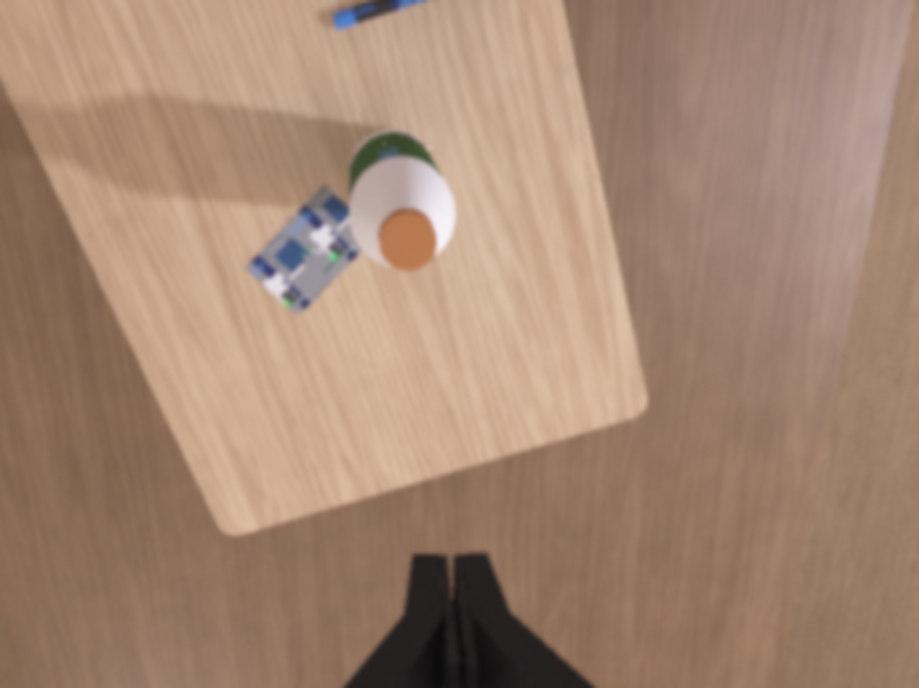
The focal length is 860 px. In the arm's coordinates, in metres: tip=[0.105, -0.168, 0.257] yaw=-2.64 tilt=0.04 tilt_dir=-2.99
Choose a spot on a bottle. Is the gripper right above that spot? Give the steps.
Bottle: at (399, 200)
Going straight down, the gripper lands at: (387, 223)
Gap right in the picture ≈ 0.008 m
Gap up in the picture ≈ 0.006 m
Picture right, in the arm's axes = (cos(yaw), sin(yaw)) = (cos(-2.64), sin(-2.64)) = (-0.877, -0.481)
Picture up, in the arm's axes = (-sin(yaw), cos(yaw)) = (0.481, -0.877)
Move = gap right × picture right + gap up × picture up = 0.008 × (-0.877, -0.481) + 0.006 × (0.481, -0.877) = (-0.004, -0.009) m
Target = tip + move = (0.105, -0.168) + (-0.004, -0.009) = (0.101, -0.177) m
Distance to move = √((-0.004)² + (-0.009)²) = 0.010 m
Lined up (within 0.02 m)? 0.010 < 0.02, so yes
